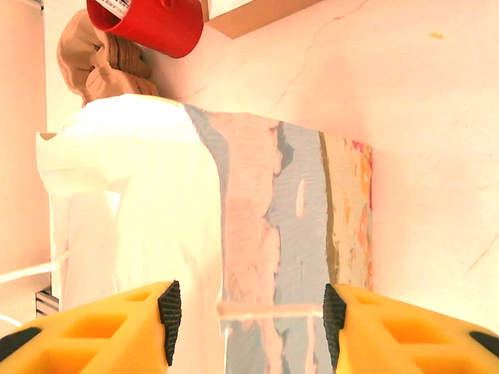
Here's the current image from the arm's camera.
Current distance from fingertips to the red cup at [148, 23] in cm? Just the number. 37.9
